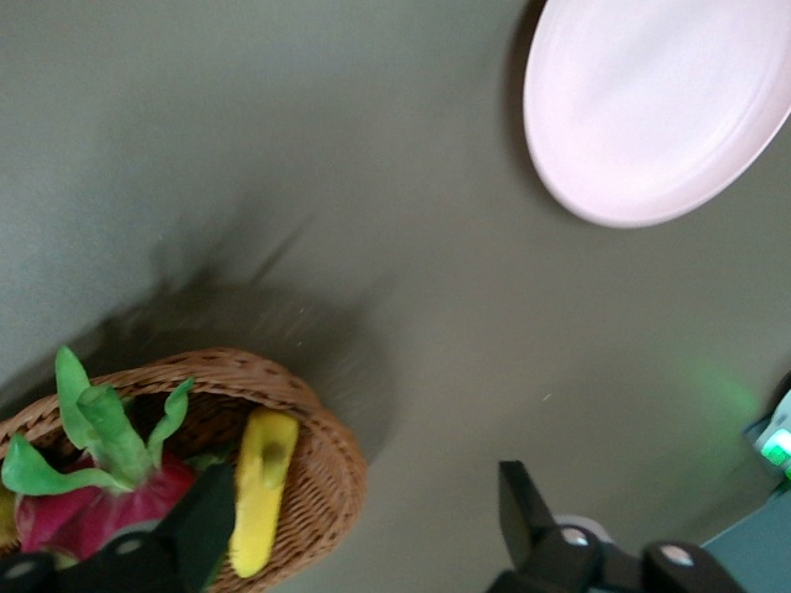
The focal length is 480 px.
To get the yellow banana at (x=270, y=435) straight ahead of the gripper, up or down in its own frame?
down
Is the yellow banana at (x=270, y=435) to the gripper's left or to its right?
left
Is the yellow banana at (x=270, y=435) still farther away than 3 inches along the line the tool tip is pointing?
yes
